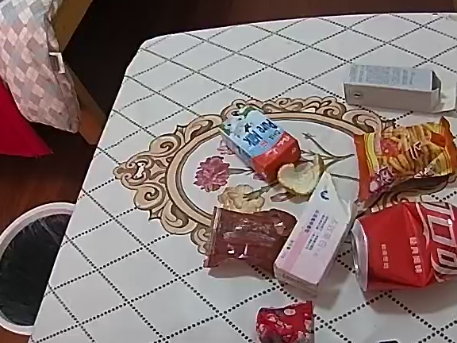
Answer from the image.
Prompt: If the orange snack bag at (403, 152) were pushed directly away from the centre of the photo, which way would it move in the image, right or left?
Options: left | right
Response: right

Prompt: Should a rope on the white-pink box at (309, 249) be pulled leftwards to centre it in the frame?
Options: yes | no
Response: yes

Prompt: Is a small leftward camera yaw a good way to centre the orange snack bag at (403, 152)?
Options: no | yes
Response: no

